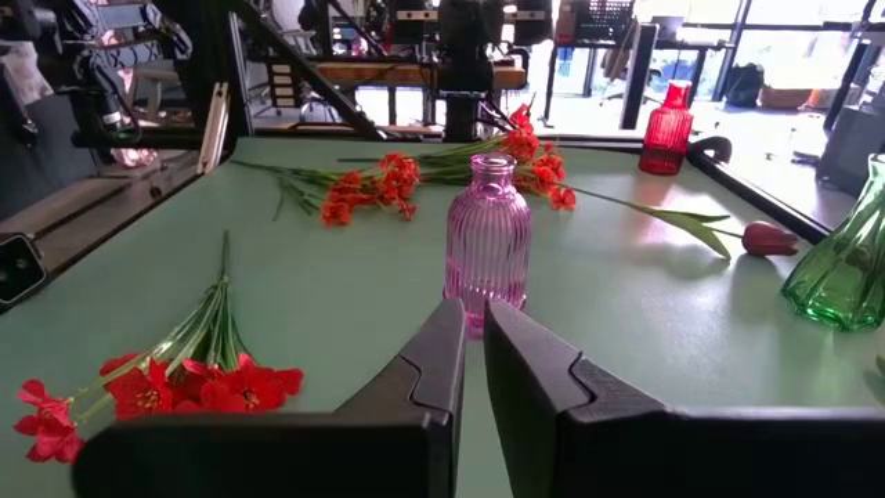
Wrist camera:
Prompt: If the bloom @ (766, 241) were shoved to the left across the picture, would it head toward the edge or the middle?
Response: the middle

Prompt: Suppose a camera move to centre the green vase is too large. Which side of centre will the green vase end up on, right or left?
Response: left

